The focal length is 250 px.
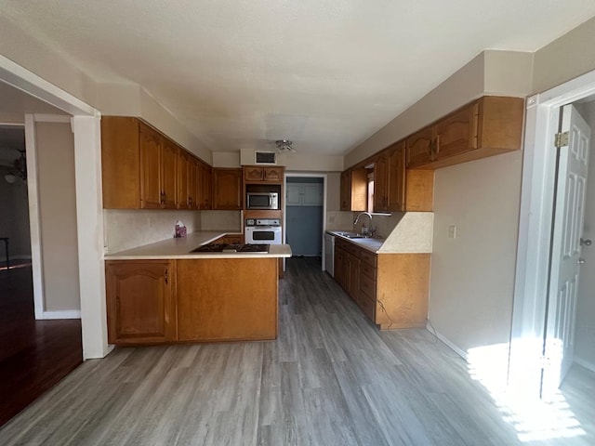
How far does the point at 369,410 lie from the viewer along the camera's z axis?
5.57ft

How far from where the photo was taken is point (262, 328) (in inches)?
101

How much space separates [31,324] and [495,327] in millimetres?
4645

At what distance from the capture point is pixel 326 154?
499cm

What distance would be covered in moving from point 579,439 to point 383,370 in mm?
1135

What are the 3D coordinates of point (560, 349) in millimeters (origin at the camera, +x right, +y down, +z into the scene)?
(1881, 909, 1825)

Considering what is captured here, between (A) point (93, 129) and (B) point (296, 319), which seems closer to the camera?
(A) point (93, 129)

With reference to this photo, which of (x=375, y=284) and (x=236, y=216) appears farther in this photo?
(x=236, y=216)

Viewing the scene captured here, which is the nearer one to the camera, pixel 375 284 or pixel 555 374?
pixel 555 374

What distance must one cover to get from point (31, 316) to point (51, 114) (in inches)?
94.0

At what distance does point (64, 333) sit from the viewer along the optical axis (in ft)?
8.87

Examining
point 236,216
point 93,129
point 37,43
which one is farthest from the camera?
point 236,216

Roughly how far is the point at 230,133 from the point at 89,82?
1.71 meters

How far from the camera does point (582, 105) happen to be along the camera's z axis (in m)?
2.02

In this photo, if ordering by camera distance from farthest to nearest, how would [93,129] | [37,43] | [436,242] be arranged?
[436,242] > [93,129] > [37,43]

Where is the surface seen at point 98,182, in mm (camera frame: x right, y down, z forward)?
(-1715, -348, 2191)

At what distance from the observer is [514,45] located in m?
1.65

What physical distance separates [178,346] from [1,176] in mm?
6693

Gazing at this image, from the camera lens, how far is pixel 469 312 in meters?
2.28

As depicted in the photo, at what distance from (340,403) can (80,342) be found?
257cm

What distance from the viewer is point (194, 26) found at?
1474 mm

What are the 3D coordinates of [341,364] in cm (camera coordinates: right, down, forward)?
(38, 123, 221)

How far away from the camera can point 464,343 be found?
2326mm
